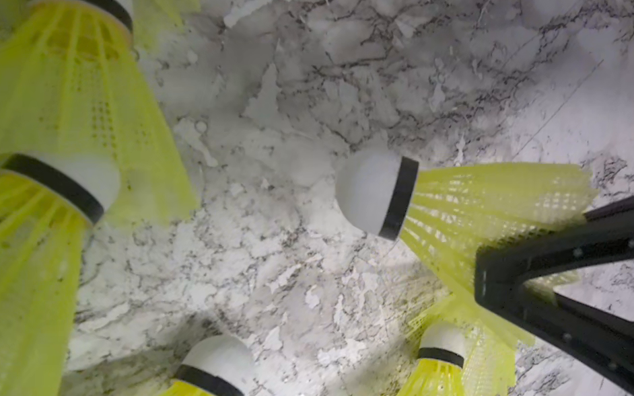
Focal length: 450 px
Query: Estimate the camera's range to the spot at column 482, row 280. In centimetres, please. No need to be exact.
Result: 12 centimetres.
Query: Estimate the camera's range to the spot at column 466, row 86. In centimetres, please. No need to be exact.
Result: 27 centimetres.
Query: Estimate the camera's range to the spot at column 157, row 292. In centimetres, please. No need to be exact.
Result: 20 centimetres.
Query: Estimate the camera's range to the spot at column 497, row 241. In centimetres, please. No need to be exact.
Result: 13 centimetres.
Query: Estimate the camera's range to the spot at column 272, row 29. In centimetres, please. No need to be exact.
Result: 22 centimetres.
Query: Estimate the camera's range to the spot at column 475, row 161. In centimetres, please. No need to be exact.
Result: 27 centimetres.
